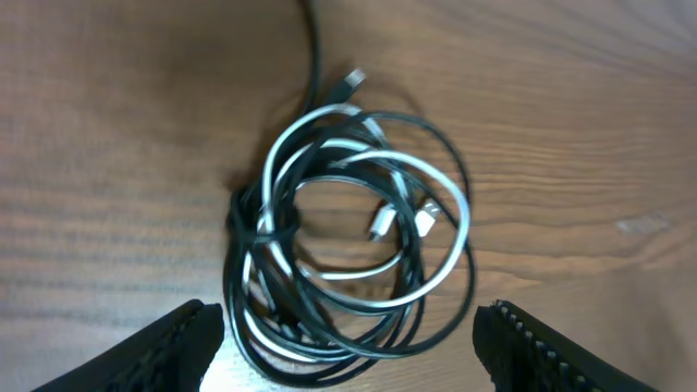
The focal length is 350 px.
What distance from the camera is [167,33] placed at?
181mm

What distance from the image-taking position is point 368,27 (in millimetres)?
224

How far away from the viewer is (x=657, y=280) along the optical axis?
36.0 cm

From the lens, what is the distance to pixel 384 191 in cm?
21.8

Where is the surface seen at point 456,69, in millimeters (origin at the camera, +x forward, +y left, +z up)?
(252, -75, 91)

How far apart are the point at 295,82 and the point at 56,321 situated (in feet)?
0.566

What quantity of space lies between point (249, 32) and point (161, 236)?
12.2 centimetres

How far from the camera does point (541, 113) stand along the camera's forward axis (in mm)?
287

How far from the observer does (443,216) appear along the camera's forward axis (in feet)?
0.821

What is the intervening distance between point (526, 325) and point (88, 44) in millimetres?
215

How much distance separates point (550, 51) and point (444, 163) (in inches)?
5.57

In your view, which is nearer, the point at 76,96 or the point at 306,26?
the point at 76,96

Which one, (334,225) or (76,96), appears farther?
(334,225)

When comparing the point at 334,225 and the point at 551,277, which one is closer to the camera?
the point at 334,225

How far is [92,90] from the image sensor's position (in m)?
0.170

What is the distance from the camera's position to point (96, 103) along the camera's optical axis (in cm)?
17.1

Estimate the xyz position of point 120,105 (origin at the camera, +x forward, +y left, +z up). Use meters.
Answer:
(0.175, 0.115, 0.046)

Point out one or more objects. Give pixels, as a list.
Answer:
- cables (349, 241)
